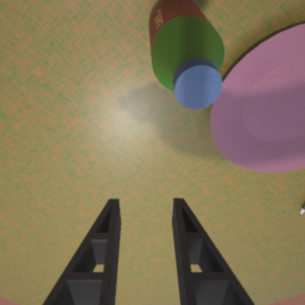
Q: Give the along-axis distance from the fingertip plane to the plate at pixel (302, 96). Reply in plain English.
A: I'd say 24.3 centimeters.
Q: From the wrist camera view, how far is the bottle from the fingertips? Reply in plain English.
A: I'd put it at 11.3 centimeters.
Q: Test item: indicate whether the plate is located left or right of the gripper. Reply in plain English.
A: Right, no doubt.
